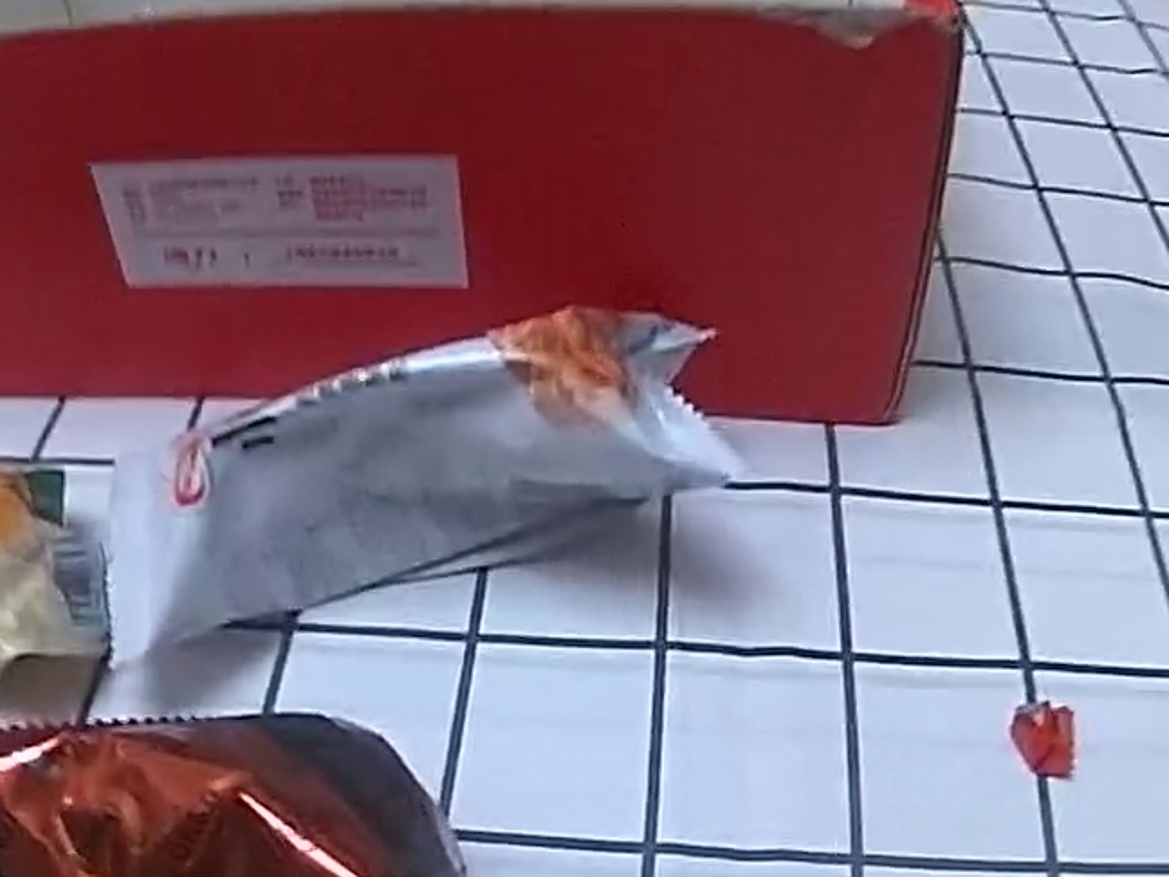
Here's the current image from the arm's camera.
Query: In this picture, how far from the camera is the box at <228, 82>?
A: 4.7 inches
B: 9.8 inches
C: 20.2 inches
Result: B
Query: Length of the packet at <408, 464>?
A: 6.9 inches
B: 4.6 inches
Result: B
